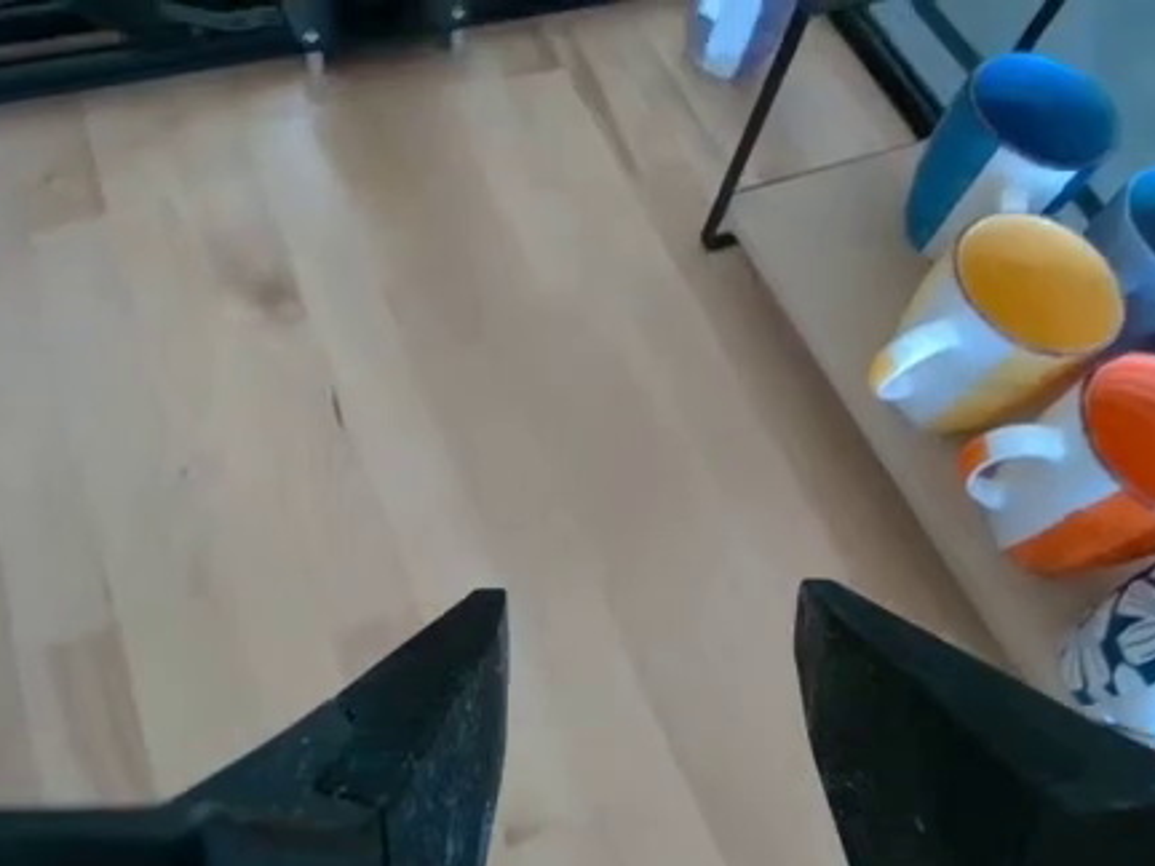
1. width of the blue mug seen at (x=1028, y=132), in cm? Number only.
7.9
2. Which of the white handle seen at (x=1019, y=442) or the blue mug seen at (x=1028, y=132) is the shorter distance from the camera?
white handle
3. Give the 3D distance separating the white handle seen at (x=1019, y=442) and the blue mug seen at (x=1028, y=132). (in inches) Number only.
8.3
